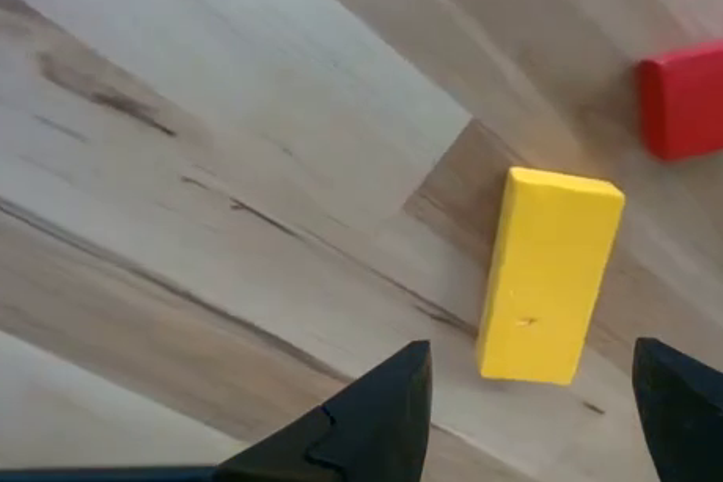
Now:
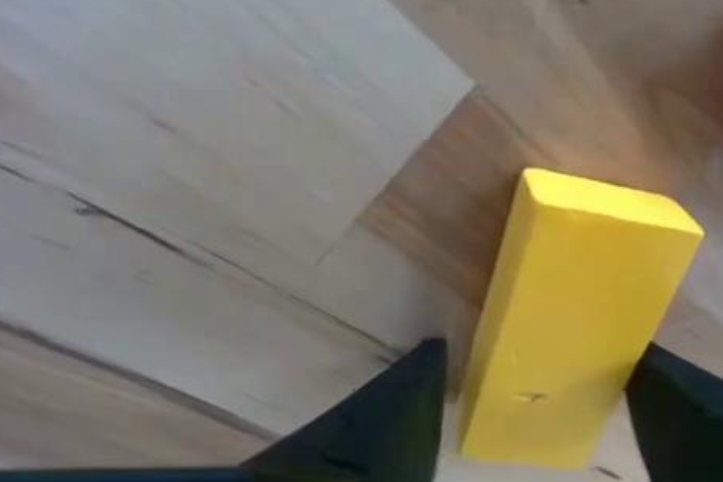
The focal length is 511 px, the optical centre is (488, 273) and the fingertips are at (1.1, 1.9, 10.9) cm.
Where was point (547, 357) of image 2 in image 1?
[533, 288]
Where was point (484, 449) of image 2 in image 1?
[496, 368]
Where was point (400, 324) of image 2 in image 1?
[434, 282]
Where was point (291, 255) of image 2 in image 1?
[362, 233]
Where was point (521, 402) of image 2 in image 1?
[521, 326]
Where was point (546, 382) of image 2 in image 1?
[536, 309]
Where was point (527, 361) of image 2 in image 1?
[521, 294]
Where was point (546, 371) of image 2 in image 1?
[535, 301]
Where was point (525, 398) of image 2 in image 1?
[524, 322]
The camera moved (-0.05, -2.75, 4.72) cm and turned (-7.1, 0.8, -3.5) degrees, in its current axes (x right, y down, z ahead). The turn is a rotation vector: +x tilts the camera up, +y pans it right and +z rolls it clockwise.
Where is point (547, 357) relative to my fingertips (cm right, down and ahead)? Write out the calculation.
In image 1: (533, 288)
Lens distortion: small
Corrected for the turn = (533, 288) rotated by (7.1, -0.8, 3.5) degrees = (527, 227)
Disparity in y = 227 - 357 = -130 px
Pixels from centre = 227 - 273 = -46 px
Depth = (focal length * move down - pixels from centre * move ahead) / disparity = (511 * (-2.75) - (-46) * 4.72) / (-130) = (-1405.25 - (-217.12)) / (-130) = -1188.13 / (-130) = 9.1 cm
Right of the camera = (x - centre x) * depth / focal length = (547 - 488) * 9.1 / 511 = 1.1 cm
Down from the camera = (y - centre y) * depth / focal length = (357 - 273) * 9.1 / 511 = 1.5 cm
Offset = (right, down, depth) - fingertips = (1.1, 1.5, 9.1) - (1.1, 1.9, 10.9) = (0.0, -0.4, -1.8) cm
Between the fingers? yes
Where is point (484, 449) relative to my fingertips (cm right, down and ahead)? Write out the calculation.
In image 1: (496, 368)
Lens distortion: small
Corrected for the turn = (496, 368) rotated by (7.1, -0.8, 3.5) degrees = (485, 304)
Disparity in y = 304 - 449 = -145 px
Pixels from centre = 304 - 273 = 31 px
Depth = (focal length * move down - pixels from centre * move ahead) / disparity = (511 * (-2.75) - 31 * 4.72) / (-145) = (-1405.25 - 146.32) / (-145) = -1551.57 / (-145) = 10.7 cm
Right of the camera = (x - centre x) * depth / focal length = (484 - 488) * 10.7 / 511 = -0.1 cm
Down from the camera = (y - centre y) * depth / focal length = (449 - 273) * 10.7 / 511 = 3.7 cm
Offset = (right, down, depth) - fingertips = (-0.1, 3.7, 10.7) - (1.1, 1.9, 10.9) = (-1.2, 1.8, -0.2) cm
Between the fingers? maybe
